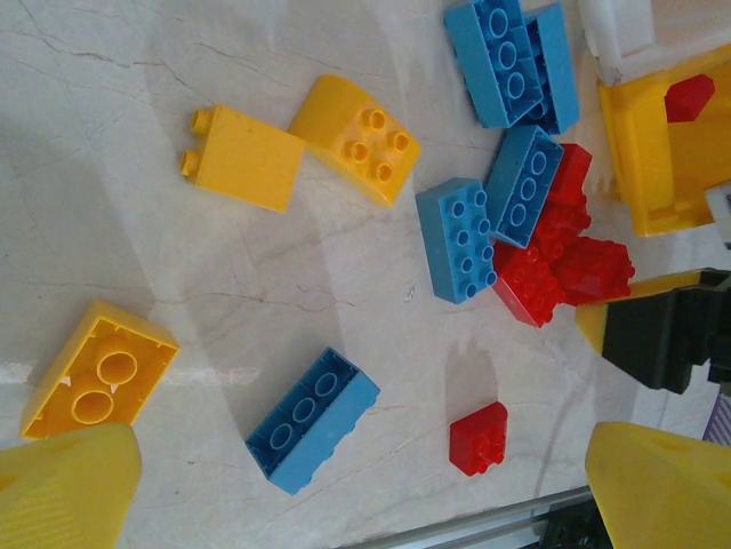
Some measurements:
Counting pixel rows from the top of the image, which of the yellow brick at pixel (247,160) or the blue brick at pixel (295,439) has the higher row index?
the blue brick
Scanning the photo from top to bottom, which of the yellow lego at pixel (346,128) or the blue brick at pixel (295,439) would you reach first?
the yellow lego
Starting from the centre of the picture, which direction leads away from the white container at pixel (637,39), right or left?
left
